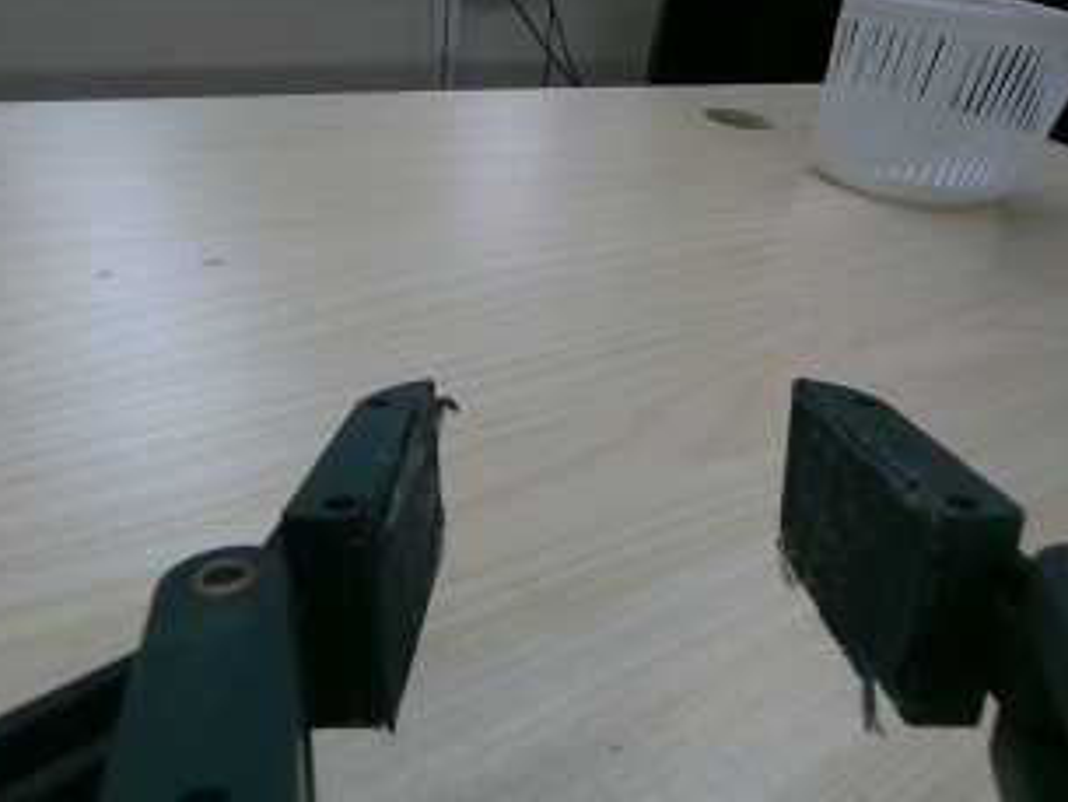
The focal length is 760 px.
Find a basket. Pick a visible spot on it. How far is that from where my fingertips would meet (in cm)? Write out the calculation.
Where the fingertips would meet: pixel (618, 432), depth: about 11.4 cm
Basket: pixel (957, 68), depth: about 36.7 cm
Forward = object depth - fingertip depth = 36.7 - 11.4 = 25.3 cm
Right of the fingertips: about 18.7 cm
Down from the fingertips: about -16.0 cm
Straight-line distance = sqrt(forward^2 + right^2 + down^2) = sqrt(25.3^2 + 18.7^2 + (-16.0)^2) = 35.3 cm
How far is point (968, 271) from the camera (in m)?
0.352
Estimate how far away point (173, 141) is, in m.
0.349
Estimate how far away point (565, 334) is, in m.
0.254
